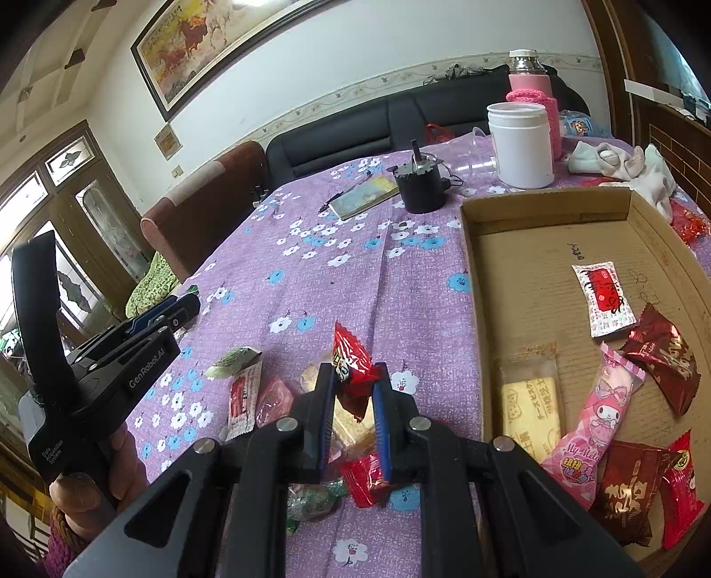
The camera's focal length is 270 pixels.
The scene depth at pixel (137, 319) is 166 mm.
The distance between the lens and pixel (292, 147) is 1414 mm.
Pixel (383, 240) has a depth from the camera of 307 mm.
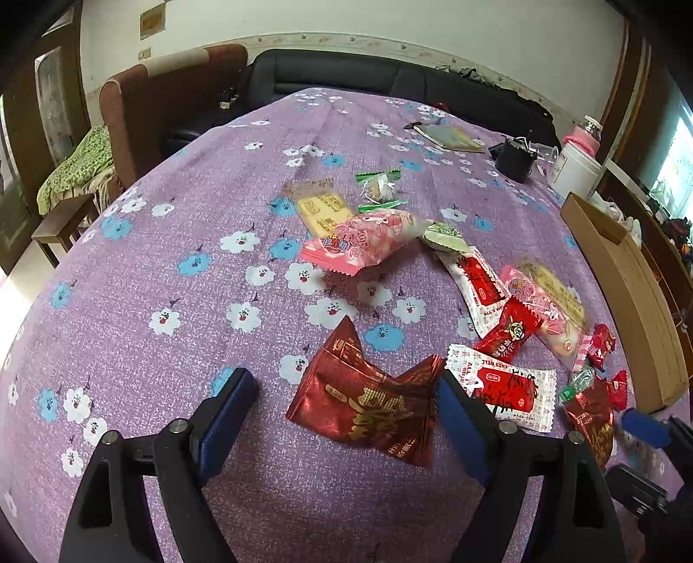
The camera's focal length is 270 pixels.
The scene depth at pixel (506, 291) is 156 mm.
The distance between the lens and pixel (382, 347) is 139 mm.
Pixel (539, 132) has a depth from the camera of 962 mm.
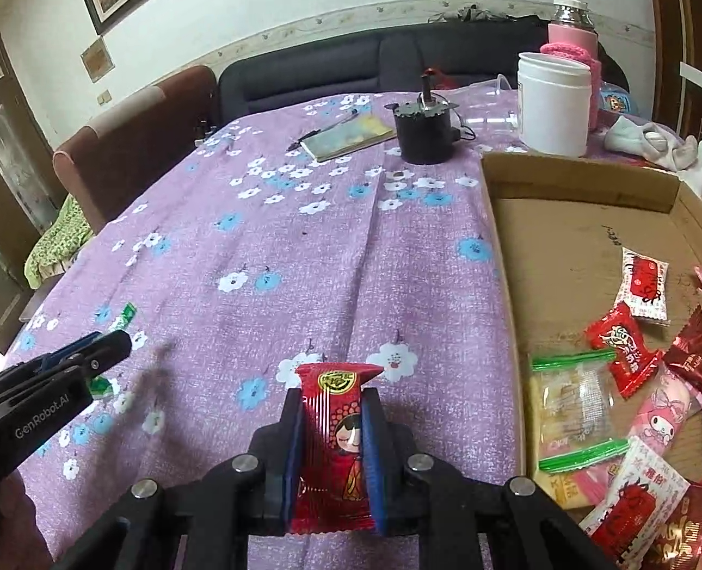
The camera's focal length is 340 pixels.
The scene depth at pixel (129, 171) is 1132 mm.
The distance between the lens and pixel (264, 215) is 304 mm.
Pixel (207, 43) has a depth from the camera of 1386 mm.
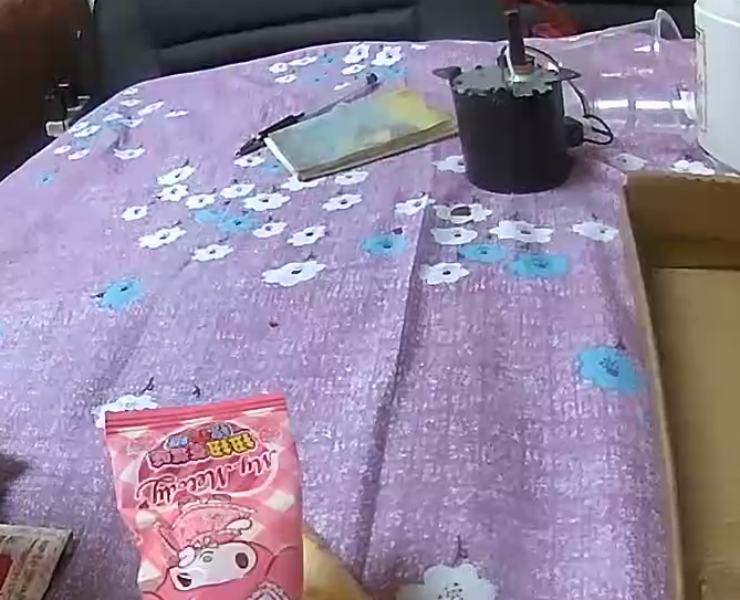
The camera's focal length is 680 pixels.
The scene depth at pixel (503, 547) is 175 mm.
The distance between the lens and pixel (459, 375) is 232 mm.
Pixel (76, 356) has a depth from the camera of 286 mm.
